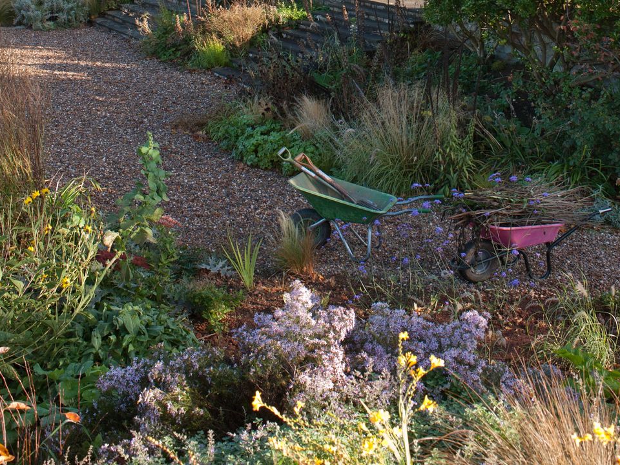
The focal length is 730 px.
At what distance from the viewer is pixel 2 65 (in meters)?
6.79

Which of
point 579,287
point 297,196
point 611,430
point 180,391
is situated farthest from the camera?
point 297,196

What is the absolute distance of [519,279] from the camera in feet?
15.5

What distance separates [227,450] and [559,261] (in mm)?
3224

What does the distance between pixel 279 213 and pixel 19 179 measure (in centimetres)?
185

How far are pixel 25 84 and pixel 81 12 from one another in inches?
362

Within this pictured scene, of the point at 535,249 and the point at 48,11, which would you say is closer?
the point at 535,249

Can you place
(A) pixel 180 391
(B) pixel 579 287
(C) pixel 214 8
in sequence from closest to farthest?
(A) pixel 180 391
(B) pixel 579 287
(C) pixel 214 8

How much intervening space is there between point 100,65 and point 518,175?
6859 millimetres

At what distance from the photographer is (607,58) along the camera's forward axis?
6.31 meters

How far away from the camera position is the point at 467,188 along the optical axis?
586 cm

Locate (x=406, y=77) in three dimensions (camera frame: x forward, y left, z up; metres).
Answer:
(7.63, -1.02, 1.63)

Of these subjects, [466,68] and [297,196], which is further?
[466,68]

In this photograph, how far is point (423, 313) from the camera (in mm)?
4129

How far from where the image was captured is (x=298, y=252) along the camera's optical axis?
15.3 feet

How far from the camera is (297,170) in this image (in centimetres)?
662

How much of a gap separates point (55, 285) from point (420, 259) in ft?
7.95

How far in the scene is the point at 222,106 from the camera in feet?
26.6

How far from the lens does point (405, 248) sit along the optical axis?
5133 mm

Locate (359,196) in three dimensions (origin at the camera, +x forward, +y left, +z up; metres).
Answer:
(5.17, -0.35, 0.26)

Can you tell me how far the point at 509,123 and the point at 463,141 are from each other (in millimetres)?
739

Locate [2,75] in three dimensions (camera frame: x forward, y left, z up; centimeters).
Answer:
(626, 259, 132)

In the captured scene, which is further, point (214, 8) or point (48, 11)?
point (48, 11)
